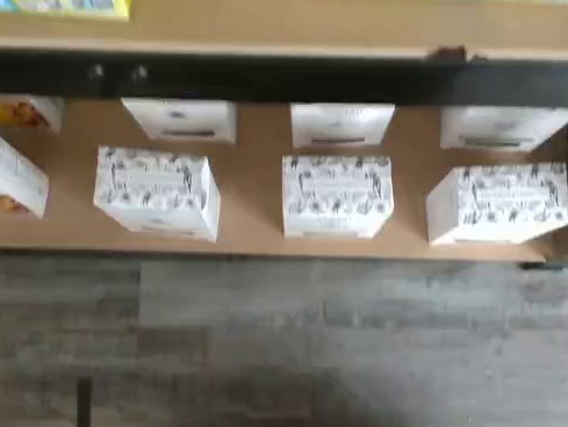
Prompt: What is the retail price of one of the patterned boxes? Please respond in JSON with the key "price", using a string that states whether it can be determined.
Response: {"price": "cannot be determined from the photo"}

Prompt: From the camera, how far is point x=500, y=251? In inches, please.
Response: I'd estimate 37.4 inches.

Prompt: What's the z-distance of the white cartons at x=337, y=194 from the camera? In inches, please.
Response: The white cartons at x=337, y=194 sit about 30.4 inches away.

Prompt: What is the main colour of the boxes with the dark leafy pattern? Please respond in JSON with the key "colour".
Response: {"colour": "white"}

Prompt: What's the distance between the white cartons at x=337, y=194 and point x=380, y=285? In inches, please.
Response: roughly 10.9 inches

Prompt: What is the distance between the camera and point x=63, y=250? In inches, please.
Response: It's 40.3 inches away.

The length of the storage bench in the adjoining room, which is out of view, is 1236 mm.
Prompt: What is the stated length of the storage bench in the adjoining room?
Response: The storage bench is stated to be 1236 mm long.

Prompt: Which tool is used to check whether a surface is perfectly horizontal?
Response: A spirit level

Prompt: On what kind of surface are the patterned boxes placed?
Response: A brown shelf

